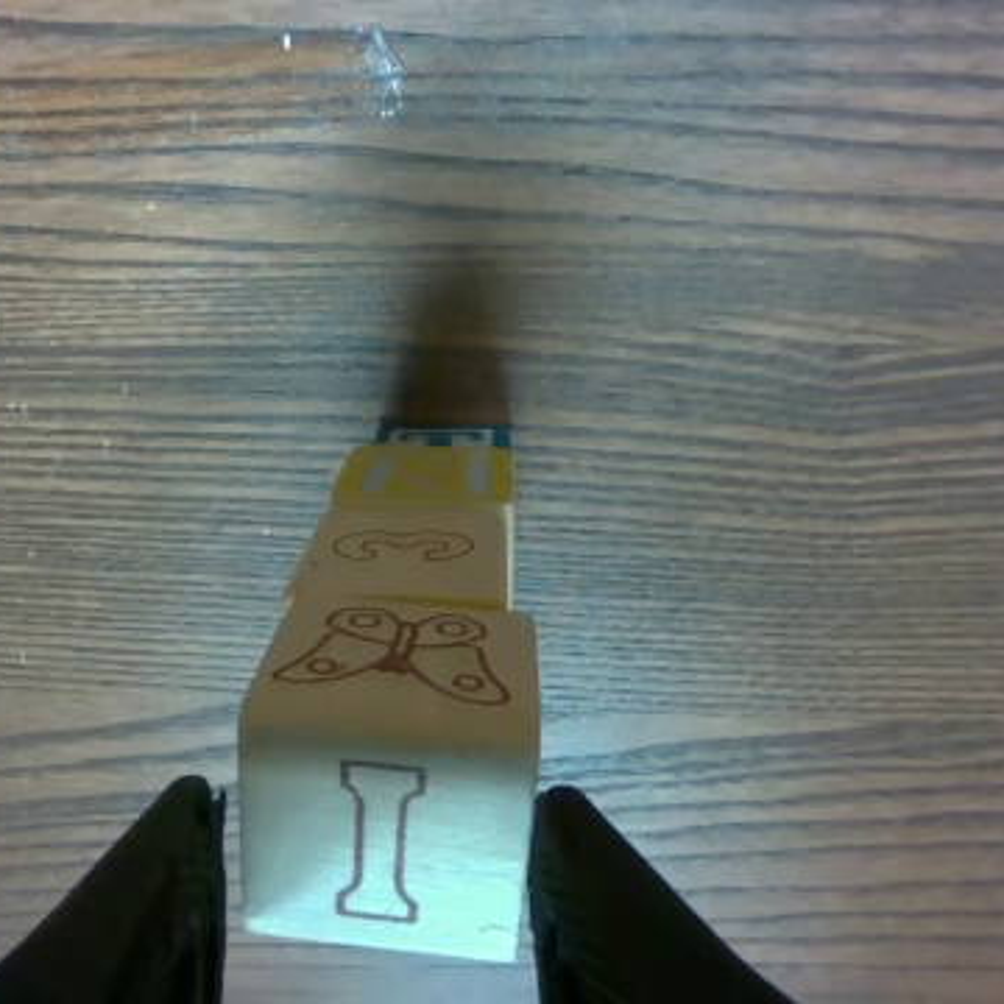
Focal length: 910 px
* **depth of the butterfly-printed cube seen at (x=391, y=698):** 9 centimeters.
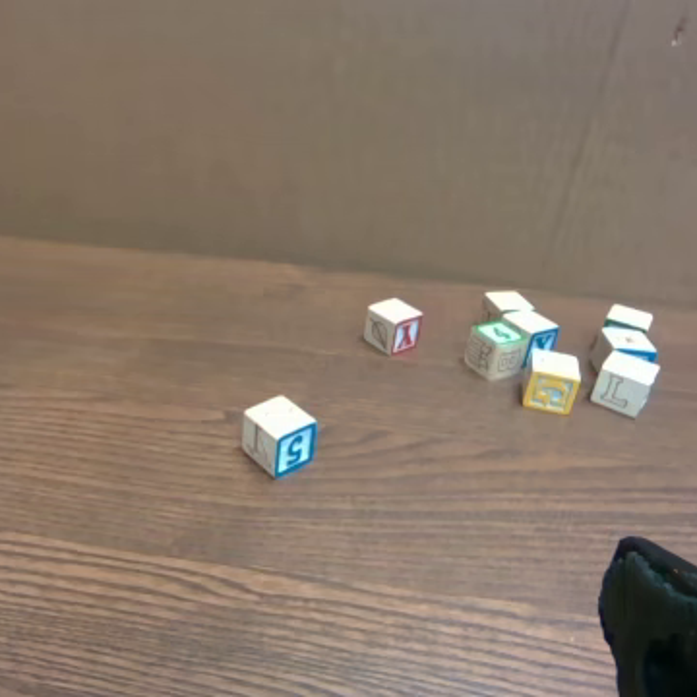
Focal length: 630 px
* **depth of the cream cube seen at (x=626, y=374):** 42 centimeters.
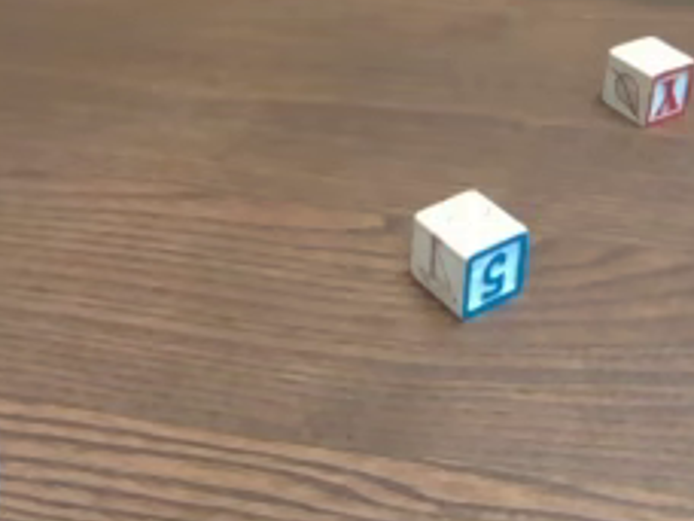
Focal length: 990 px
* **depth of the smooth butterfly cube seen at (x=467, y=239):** 35 centimeters.
